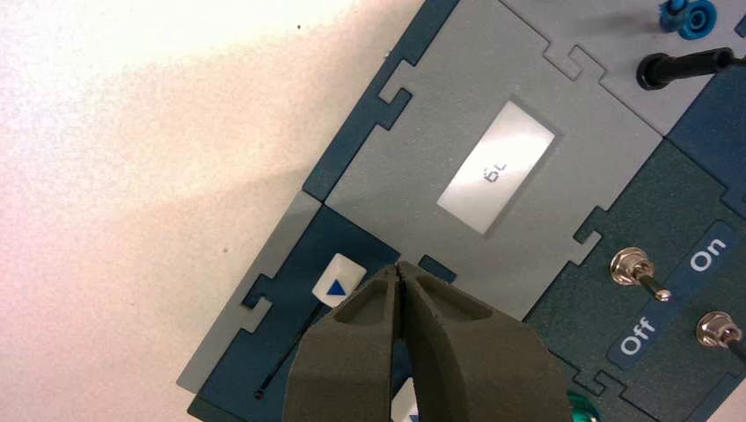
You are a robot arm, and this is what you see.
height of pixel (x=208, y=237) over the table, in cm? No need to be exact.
0

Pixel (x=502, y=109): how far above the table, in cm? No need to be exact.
9

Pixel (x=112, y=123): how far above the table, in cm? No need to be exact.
0

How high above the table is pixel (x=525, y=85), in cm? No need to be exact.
9

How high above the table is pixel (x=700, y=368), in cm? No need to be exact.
9

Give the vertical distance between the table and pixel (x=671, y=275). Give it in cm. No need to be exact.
9

